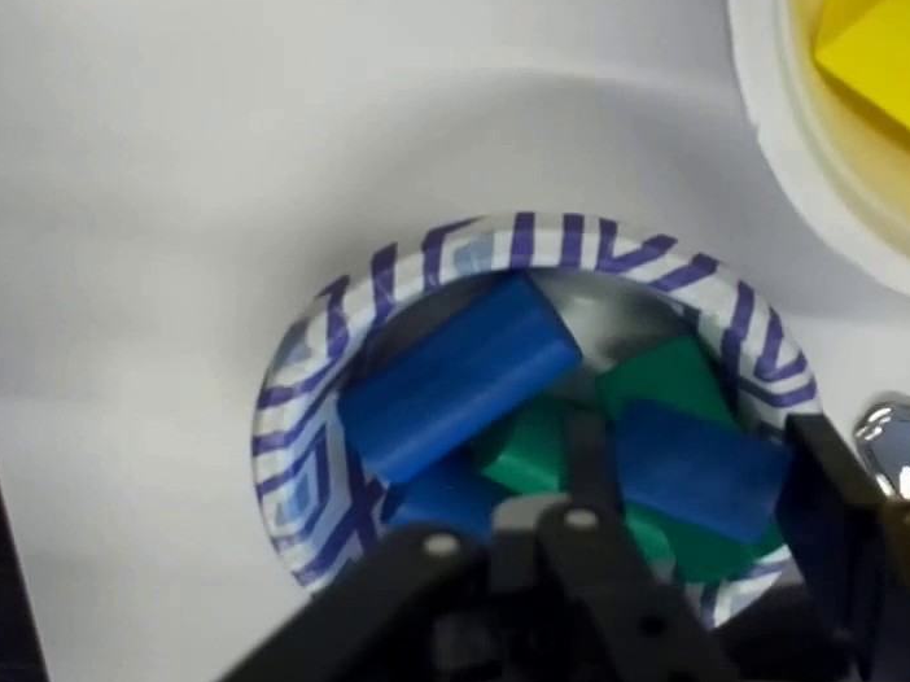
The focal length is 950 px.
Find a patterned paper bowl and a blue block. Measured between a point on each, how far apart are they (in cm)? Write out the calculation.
Patterned paper bowl: at (285, 473), depth ≈ 21.1 cm
Blue block: at (700, 473), depth ≈ 17.1 cm
Gap across the image ≈ 8.5 cm
Depth gap = 21.1 − 17.1 = 4.0 cm
Distance = √(gap across the image² + depth gap²) = √(8.5² + 4.0²) = 9.4 cm
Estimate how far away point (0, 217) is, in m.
0.248
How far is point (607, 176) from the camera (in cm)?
24.3
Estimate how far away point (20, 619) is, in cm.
139.3
